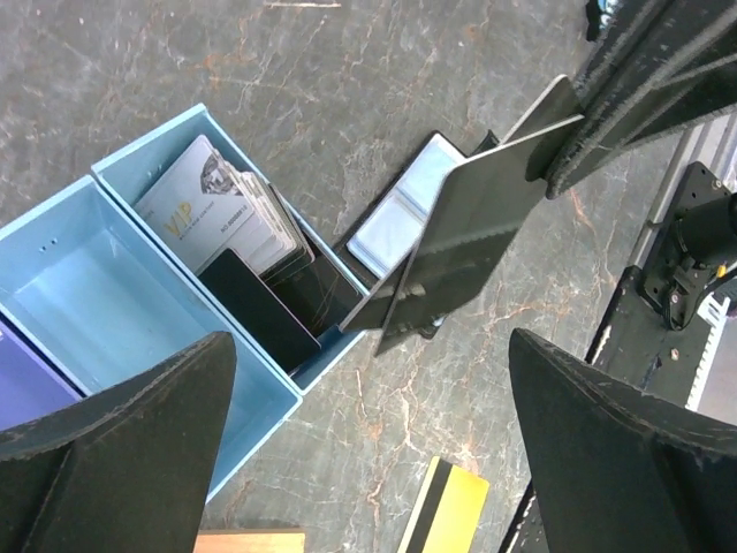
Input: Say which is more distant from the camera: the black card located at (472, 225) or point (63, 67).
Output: It's point (63, 67).
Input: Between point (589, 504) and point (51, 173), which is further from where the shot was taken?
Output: The more distant is point (51, 173).
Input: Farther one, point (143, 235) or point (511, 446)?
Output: Probably point (511, 446).
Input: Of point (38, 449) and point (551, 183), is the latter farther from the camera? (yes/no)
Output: yes
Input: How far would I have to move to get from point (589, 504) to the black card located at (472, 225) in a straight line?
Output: It comes to 7.2 cm.
